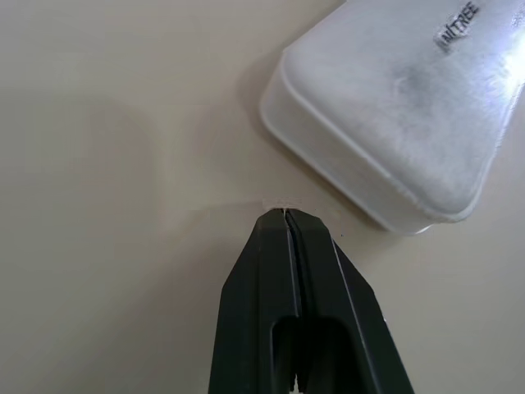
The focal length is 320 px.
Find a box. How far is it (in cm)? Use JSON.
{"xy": [394, 106], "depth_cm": 9.7}
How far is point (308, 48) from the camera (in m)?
0.097
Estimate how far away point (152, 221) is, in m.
0.095
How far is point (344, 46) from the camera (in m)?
0.101
